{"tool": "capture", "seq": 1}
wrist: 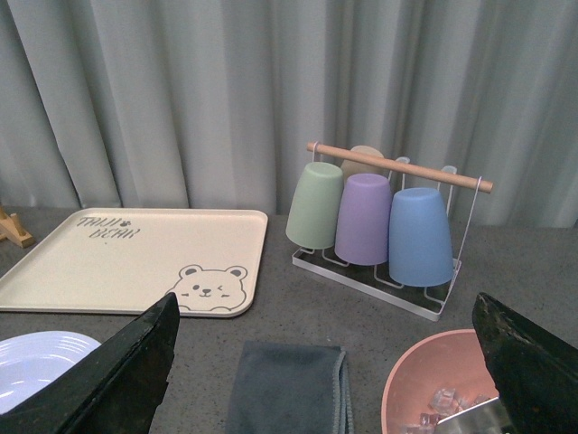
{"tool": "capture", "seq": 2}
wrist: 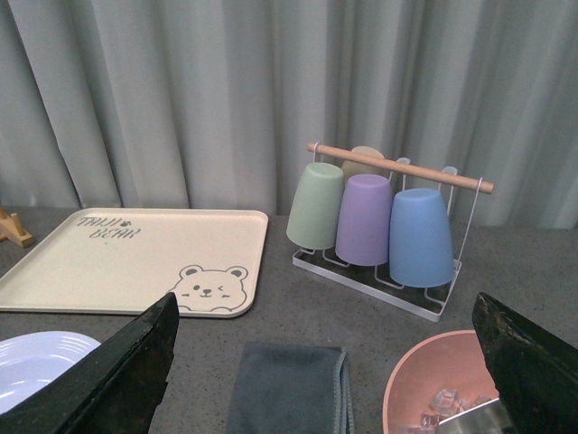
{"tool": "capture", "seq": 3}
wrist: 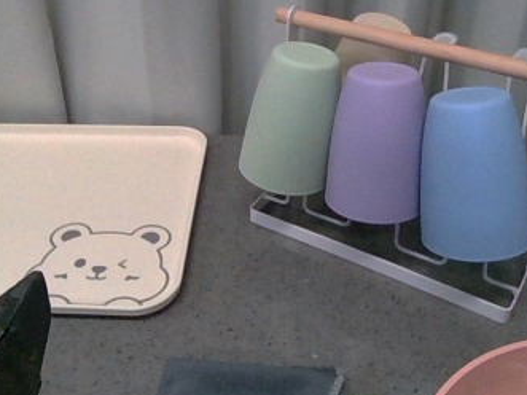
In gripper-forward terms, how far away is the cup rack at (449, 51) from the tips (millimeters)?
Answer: 365 mm more.
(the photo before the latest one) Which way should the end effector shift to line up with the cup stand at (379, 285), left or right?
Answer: I'm going with right.
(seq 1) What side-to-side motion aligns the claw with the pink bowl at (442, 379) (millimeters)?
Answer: Close to 134 mm right.
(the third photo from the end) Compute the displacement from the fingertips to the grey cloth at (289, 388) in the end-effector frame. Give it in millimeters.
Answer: That's 9 mm left, 271 mm down and 163 mm forward.
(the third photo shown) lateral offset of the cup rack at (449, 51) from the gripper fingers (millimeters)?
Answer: Something like 141 mm right.
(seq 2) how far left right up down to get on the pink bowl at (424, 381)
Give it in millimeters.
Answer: Translate 115 mm right and 219 mm down.
